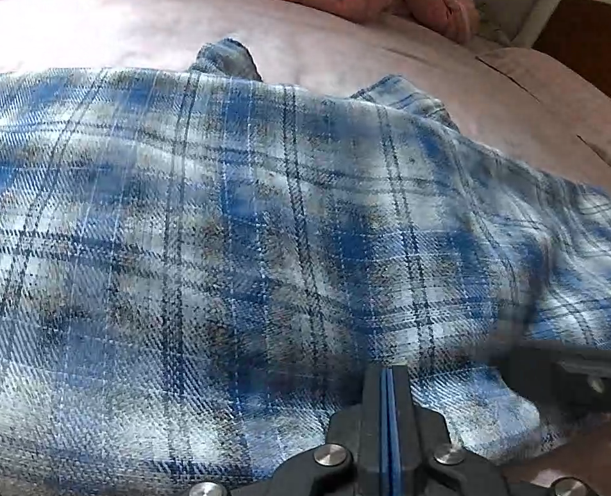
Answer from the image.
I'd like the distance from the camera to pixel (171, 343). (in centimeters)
9.4
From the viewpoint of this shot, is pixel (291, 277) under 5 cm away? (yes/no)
no
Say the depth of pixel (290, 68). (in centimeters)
33.6
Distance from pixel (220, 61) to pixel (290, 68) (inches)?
5.4
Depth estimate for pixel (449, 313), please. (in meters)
0.121
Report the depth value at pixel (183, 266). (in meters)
0.105
